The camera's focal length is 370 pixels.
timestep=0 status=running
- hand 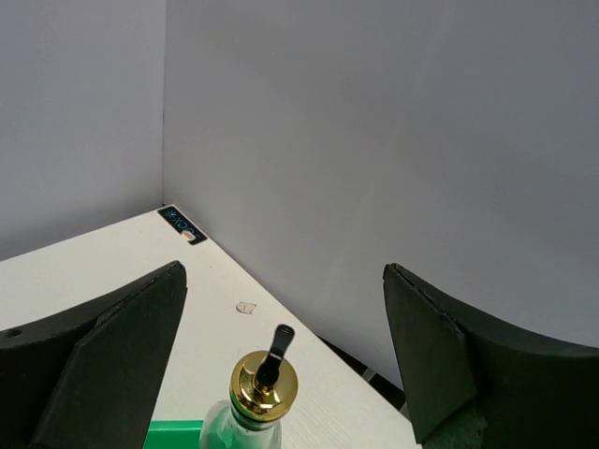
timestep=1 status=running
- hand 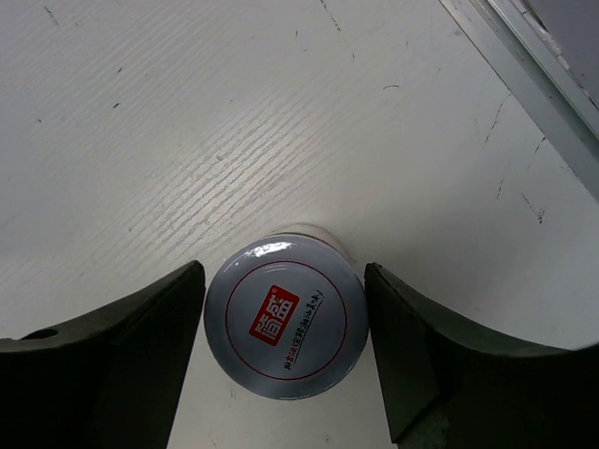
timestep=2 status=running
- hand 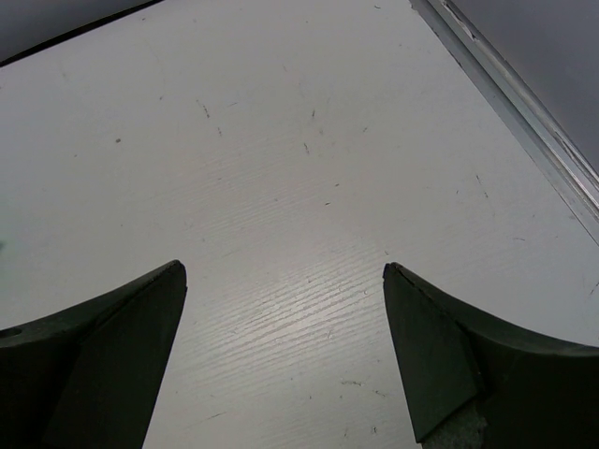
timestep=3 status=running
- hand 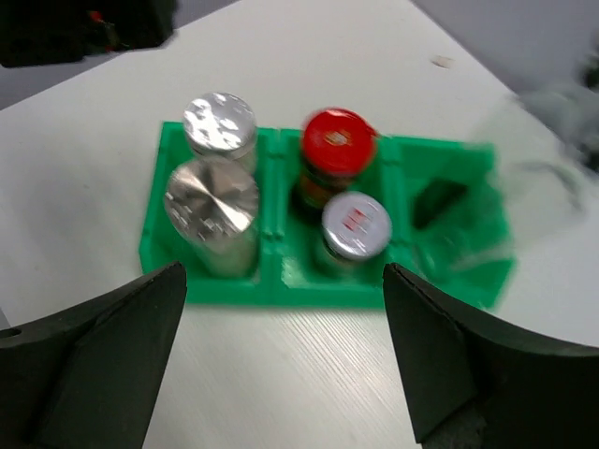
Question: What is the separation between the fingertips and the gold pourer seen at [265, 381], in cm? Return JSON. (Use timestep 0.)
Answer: {"value_cm": 5.5}

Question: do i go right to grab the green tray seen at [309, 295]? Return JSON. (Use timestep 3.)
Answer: {"value": true}

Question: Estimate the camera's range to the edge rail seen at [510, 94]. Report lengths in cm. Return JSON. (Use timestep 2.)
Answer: {"value_cm": 40.0}

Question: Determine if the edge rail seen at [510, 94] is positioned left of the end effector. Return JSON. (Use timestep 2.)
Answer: {"value": false}

